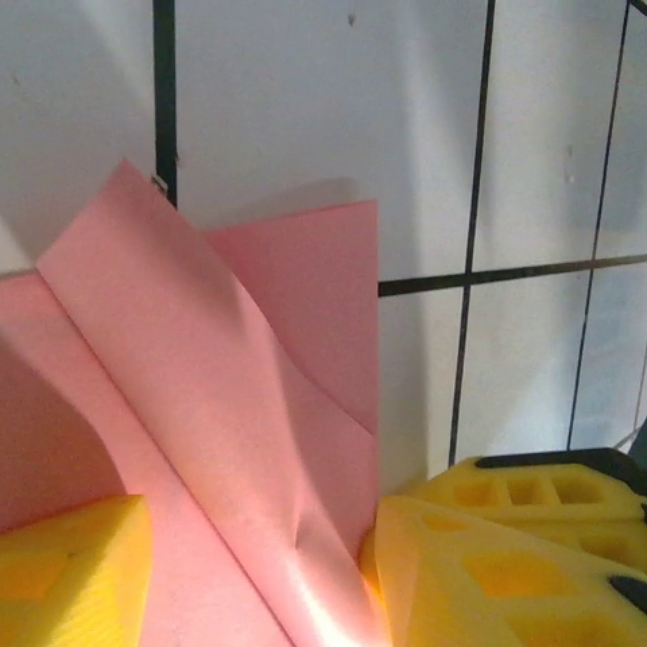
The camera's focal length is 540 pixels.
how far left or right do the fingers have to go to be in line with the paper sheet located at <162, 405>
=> From here, 1.7 centimeters left.
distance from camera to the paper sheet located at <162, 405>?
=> The depth is 8.8 centimeters.
